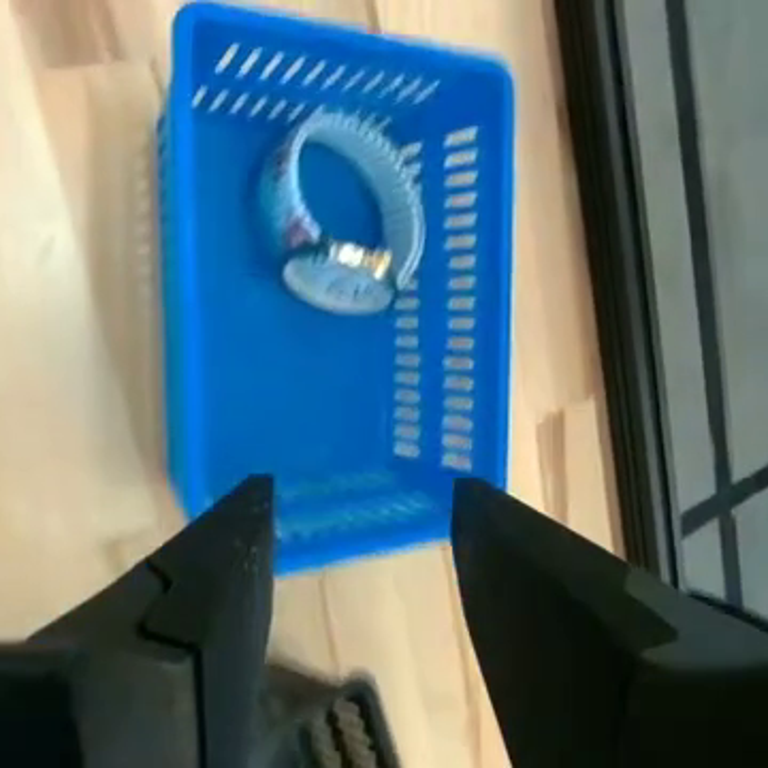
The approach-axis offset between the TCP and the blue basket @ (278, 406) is 5.5 inches.
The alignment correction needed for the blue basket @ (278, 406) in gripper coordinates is 0.7 inches left and 1.5 inches down.
